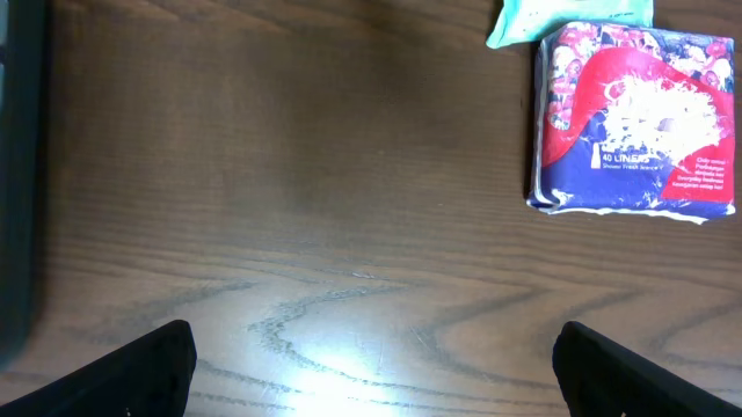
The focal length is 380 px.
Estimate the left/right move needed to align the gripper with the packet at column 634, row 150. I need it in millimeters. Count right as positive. +166
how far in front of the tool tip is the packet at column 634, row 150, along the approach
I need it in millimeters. 160
